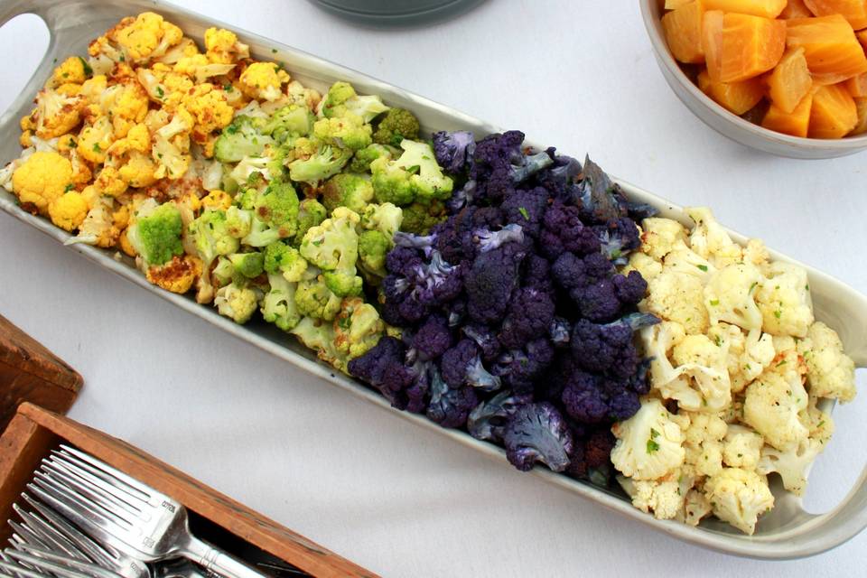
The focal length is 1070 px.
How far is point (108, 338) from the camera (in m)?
0.612
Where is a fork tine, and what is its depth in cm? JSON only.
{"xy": [76, 511], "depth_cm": 48.4}
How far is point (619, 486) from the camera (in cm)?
50.0
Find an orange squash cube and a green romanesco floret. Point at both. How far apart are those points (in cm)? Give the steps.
Orange squash cube: pixel (713, 42), depth ≈ 52.2 cm
Green romanesco floret: pixel (410, 176), depth ≈ 52.3 cm
Gap across the image ≈ 16.1 cm
Depth gap = 52.3 - 52.2 = 0.1 cm
Total distance = √(gap across the image² + depth gap²) = √(16.1² + 0.1²) = 16.1 cm
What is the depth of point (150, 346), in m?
0.607
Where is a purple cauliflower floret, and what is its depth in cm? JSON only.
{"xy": [609, 344], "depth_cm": 47.0}
